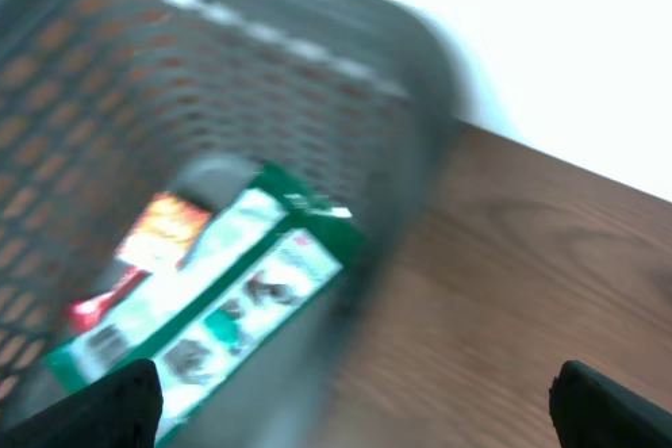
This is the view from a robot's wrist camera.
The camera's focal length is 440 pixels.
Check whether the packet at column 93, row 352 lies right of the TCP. no
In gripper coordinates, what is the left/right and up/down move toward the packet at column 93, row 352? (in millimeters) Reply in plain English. In the gripper's frame, pointing the fingers straight at the packet at column 93, row 352 calls for a shift of 244mm left and 213mm down.
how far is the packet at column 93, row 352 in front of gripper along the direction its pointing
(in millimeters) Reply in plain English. The axial distance from the jaws to the packet at column 93, row 352 is 246mm.
